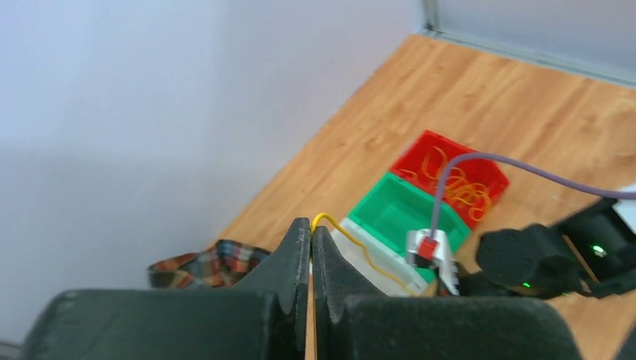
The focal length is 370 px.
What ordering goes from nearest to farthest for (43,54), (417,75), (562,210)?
1. (43,54)
2. (562,210)
3. (417,75)

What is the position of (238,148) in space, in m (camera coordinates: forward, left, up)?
(0.809, 0.174, 0.068)

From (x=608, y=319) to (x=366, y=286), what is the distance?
646 mm

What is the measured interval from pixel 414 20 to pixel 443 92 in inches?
10.68

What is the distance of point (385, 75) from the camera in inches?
38.98

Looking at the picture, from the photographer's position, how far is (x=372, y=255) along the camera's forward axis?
0.72 meters

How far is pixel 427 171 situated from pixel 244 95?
15.75 inches

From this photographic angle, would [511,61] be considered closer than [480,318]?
No

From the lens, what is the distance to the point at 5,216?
1.826 ft

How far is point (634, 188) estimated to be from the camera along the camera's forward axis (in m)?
0.35

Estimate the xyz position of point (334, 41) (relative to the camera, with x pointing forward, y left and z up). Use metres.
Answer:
(0.861, -0.038, 0.318)

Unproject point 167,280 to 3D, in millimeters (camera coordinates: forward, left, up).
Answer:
(792, 324, -216)

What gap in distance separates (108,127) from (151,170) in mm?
116

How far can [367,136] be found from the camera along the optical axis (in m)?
0.89

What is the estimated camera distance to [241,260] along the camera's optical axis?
2.472ft

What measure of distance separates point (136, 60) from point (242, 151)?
0.29 meters

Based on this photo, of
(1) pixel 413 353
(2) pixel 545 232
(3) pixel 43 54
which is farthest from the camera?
(3) pixel 43 54

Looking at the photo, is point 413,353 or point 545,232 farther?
point 545,232

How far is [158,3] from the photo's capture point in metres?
0.57

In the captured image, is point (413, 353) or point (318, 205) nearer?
point (413, 353)

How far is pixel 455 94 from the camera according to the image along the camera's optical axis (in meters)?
0.88

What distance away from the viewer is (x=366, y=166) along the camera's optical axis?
2.779 feet

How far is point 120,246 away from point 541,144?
84.6 centimetres
